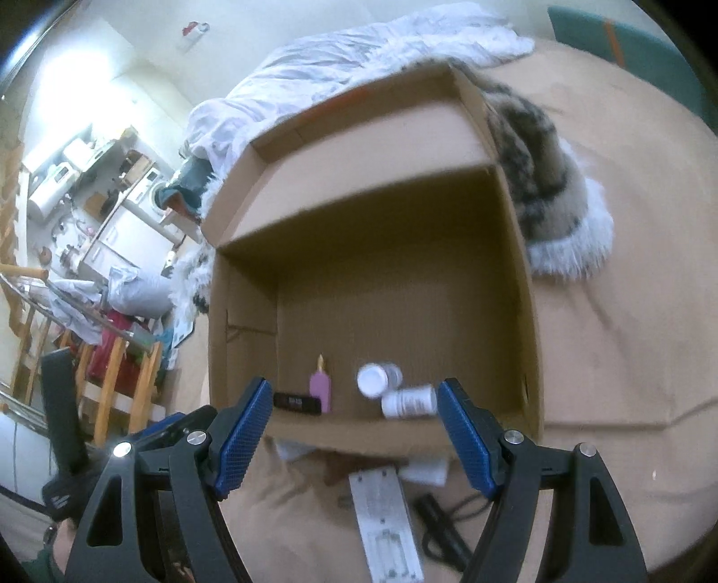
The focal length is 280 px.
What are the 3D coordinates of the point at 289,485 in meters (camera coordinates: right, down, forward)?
(-0.076, 0.196, 0.259)

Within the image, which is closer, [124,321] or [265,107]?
[265,107]

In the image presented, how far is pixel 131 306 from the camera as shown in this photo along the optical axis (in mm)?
1435

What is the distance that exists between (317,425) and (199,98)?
202.6 centimetres

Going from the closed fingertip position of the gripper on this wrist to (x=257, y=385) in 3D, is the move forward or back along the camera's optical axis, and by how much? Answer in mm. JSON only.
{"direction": "back", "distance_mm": 25}

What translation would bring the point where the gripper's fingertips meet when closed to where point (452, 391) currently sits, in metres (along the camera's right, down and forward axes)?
(0.035, -0.005, -0.031)

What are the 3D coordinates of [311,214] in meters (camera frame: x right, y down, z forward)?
(-0.037, -0.080, 0.217)

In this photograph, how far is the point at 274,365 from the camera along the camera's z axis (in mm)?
334

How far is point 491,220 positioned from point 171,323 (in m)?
2.003

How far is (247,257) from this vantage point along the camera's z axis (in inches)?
11.49

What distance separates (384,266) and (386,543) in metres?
0.276

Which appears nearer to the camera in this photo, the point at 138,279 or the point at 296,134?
the point at 296,134

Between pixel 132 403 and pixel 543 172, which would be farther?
pixel 132 403

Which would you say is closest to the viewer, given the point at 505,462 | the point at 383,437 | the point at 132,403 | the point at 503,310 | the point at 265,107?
the point at 505,462

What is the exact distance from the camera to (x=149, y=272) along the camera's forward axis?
63.14 inches

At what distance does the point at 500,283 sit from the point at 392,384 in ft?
0.447

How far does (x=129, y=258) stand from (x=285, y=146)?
254.9cm

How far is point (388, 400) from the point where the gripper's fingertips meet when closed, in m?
0.125

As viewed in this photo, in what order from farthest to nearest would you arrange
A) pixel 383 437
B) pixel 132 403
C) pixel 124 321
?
pixel 124 321 → pixel 132 403 → pixel 383 437

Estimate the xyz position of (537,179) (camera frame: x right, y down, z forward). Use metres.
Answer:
(0.204, -0.148, 0.238)

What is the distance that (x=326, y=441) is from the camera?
0.609 feet

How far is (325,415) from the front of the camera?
0.896 feet

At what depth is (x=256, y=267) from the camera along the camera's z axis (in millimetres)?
325

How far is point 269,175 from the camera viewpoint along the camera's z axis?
31.8 cm

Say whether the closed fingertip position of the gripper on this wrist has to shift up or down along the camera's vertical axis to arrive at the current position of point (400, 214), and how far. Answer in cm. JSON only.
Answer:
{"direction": "up", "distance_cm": 11.8}

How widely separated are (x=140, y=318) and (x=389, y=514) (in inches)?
89.92

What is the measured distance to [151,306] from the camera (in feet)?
5.231
